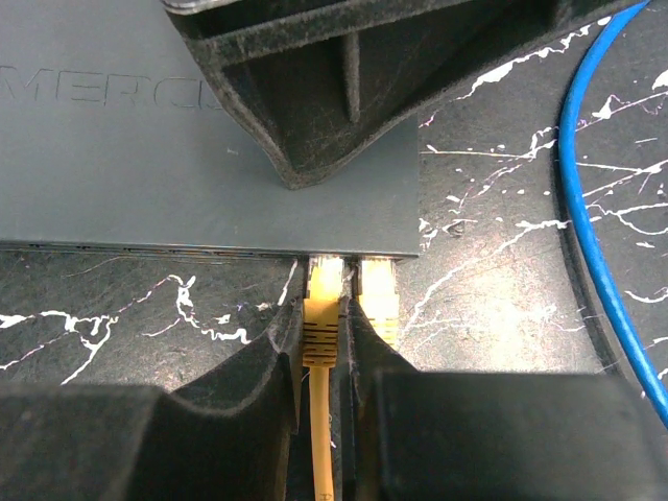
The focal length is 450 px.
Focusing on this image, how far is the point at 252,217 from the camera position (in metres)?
0.140

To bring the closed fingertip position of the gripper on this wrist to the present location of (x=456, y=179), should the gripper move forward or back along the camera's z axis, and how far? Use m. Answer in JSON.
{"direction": "forward", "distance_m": 0.025}

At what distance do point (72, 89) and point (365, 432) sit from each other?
146 millimetres

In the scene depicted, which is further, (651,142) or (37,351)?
(651,142)

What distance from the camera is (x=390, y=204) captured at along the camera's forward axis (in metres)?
0.144

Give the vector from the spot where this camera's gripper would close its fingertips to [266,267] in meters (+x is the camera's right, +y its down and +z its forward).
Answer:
(-0.020, -0.013, 0.013)

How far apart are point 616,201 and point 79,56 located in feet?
0.658

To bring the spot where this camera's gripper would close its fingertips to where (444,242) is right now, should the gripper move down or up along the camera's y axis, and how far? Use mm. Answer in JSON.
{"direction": "up", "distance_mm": 22}

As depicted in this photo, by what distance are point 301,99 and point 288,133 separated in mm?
12

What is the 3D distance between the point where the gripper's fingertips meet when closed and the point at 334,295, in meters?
0.007

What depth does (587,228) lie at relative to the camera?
16.6 centimetres

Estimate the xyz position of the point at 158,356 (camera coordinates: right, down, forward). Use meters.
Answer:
(-0.060, 0.036, 0.155)

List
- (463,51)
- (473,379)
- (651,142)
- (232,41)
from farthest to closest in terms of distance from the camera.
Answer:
(651,142), (463,51), (232,41), (473,379)

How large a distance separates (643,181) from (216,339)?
0.584ft

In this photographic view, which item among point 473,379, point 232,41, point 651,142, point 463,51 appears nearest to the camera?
point 473,379

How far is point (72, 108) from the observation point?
14.2 centimetres

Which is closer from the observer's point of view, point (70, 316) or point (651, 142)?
point (70, 316)

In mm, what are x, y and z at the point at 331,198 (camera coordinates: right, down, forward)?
(-1, -16, 143)

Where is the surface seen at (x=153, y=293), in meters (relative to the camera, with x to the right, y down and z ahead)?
(-0.062, 0.015, 0.158)

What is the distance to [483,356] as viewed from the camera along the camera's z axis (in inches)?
6.40

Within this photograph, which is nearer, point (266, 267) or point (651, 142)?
point (266, 267)

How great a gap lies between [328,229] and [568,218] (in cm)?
9.9

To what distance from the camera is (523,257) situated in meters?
0.170

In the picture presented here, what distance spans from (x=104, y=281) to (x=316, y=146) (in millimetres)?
92

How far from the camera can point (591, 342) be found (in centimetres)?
16.6

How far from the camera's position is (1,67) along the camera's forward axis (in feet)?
0.466

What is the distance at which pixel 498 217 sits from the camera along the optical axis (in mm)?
172
